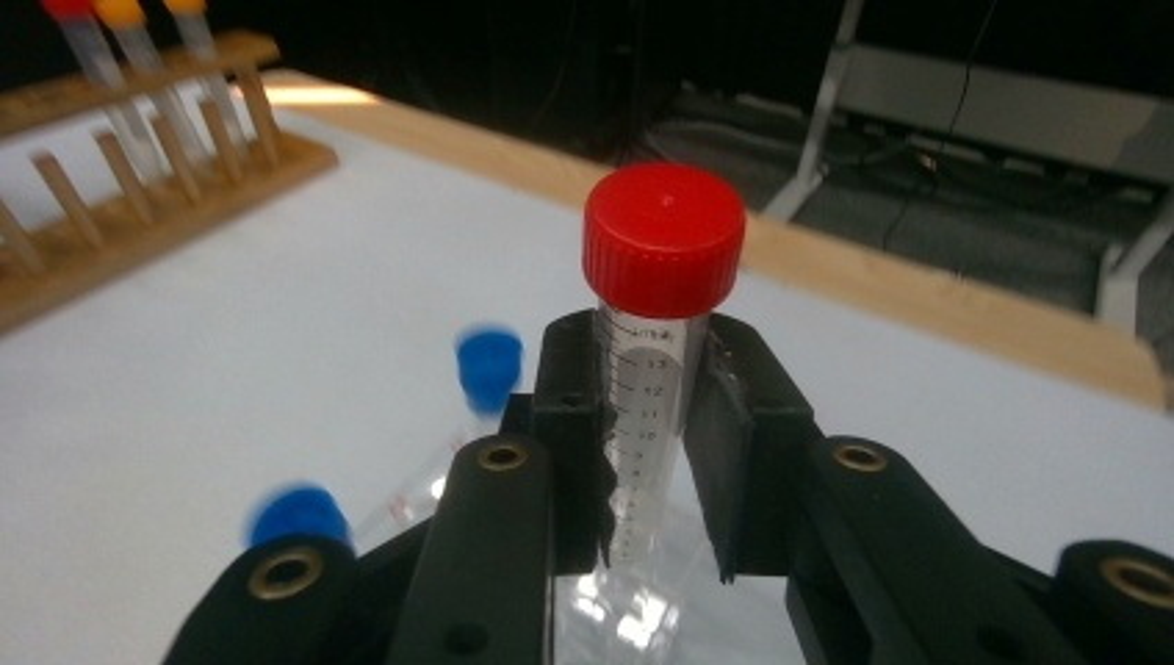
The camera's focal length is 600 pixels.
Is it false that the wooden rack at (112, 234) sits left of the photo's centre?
no

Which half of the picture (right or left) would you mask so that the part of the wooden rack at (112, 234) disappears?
left

